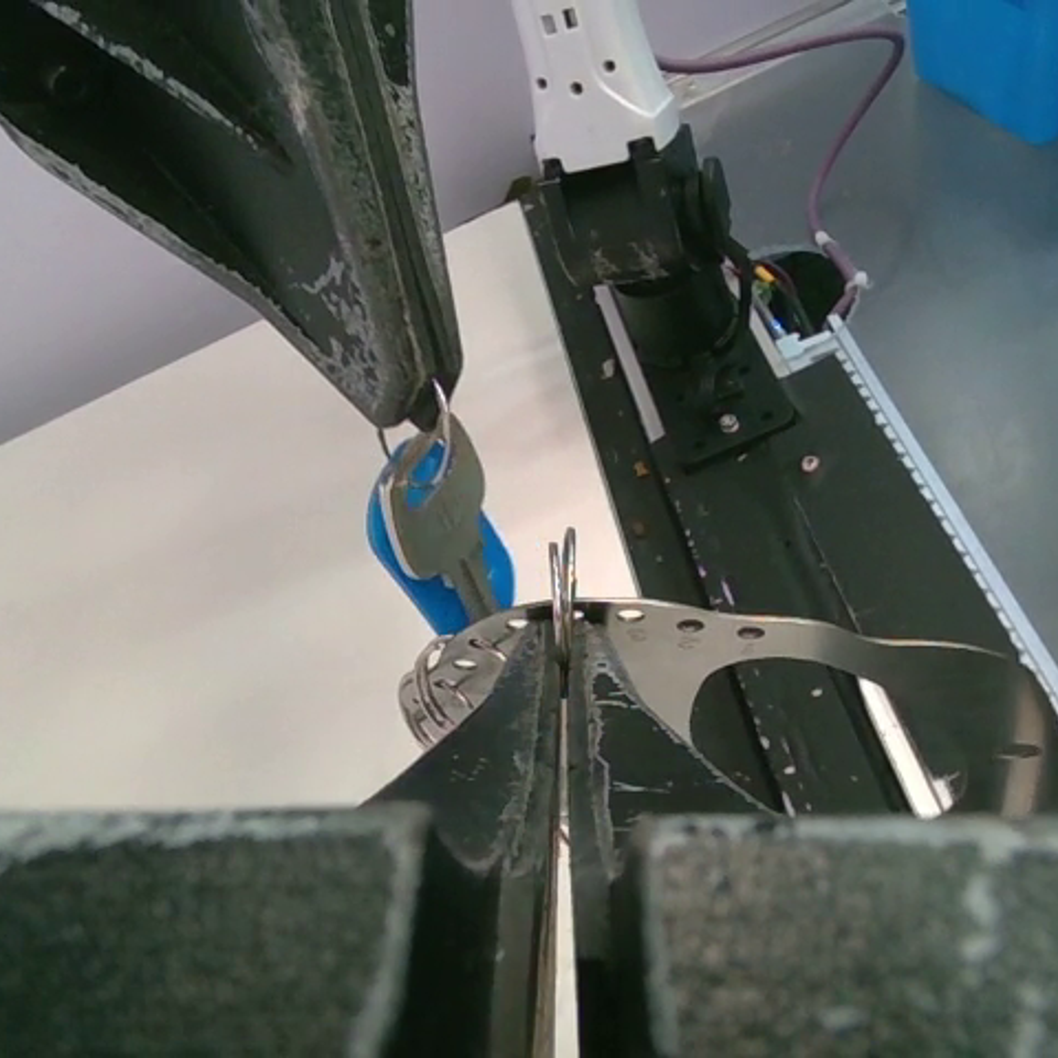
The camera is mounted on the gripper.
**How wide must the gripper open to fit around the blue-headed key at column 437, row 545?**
about 1.7 cm

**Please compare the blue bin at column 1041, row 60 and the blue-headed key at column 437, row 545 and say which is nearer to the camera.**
the blue-headed key

